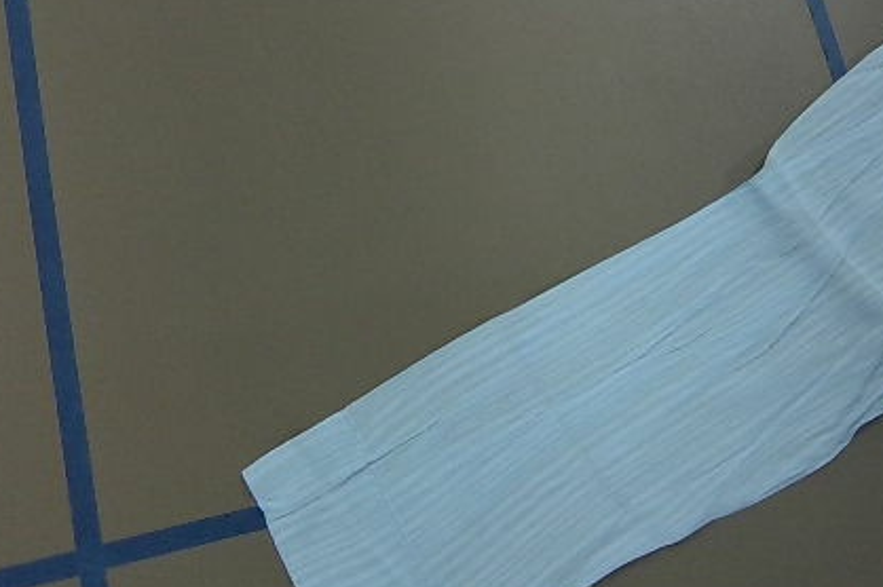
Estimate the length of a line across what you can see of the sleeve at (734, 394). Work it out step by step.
True size ≈ 13.3 cm
Edges: (631, 247), (795, 480)
Apparent size = √((795 - 631)² + (480 - 247)²) = 285 px
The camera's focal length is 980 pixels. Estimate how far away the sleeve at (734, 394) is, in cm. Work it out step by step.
Depth = focal length · true size / apparent size = 980 · 13.3 / 285 = 45.7 cm
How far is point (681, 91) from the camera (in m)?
0.506
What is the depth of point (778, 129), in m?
0.511
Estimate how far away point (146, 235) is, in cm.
43.3
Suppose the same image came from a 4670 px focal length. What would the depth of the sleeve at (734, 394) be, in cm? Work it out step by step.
Depth = focal length · true size / apparent size = 4670 · 13.3 / 285 = 217.9 cm
